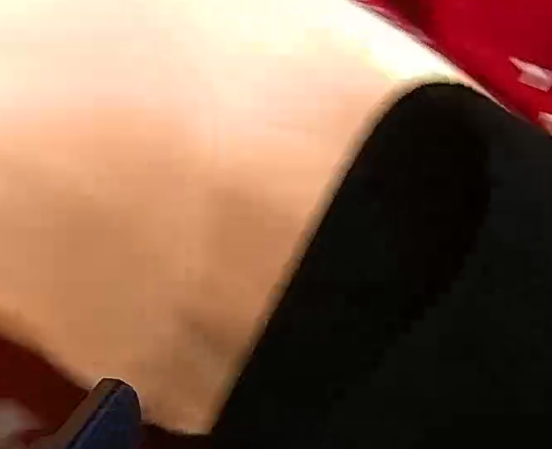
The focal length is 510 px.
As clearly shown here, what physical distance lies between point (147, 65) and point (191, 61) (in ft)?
0.080

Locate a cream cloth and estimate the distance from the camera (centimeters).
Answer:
(31,119), 18.5 centimeters

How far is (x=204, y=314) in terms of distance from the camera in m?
0.175

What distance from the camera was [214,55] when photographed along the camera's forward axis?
25.3 centimetres

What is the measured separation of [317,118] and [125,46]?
4.11 inches

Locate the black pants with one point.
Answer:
(453, 334)

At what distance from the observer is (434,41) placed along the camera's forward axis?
0.447 meters

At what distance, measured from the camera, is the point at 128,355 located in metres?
0.155

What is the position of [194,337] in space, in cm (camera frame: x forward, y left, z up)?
(16.8, 2.8, -3.7)

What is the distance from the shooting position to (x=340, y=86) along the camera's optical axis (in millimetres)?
287

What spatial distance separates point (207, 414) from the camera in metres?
0.158

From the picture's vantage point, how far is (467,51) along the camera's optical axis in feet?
1.479

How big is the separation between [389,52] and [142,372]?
0.283 meters

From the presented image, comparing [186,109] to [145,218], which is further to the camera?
[186,109]

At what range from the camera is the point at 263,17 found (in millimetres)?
293

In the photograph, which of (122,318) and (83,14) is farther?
(83,14)

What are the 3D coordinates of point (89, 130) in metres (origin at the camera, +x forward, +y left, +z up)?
(0.194, 0.075, 0.037)

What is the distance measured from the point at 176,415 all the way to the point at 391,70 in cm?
26.8

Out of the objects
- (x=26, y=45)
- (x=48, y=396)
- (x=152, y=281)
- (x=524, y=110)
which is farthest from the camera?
(x=524, y=110)
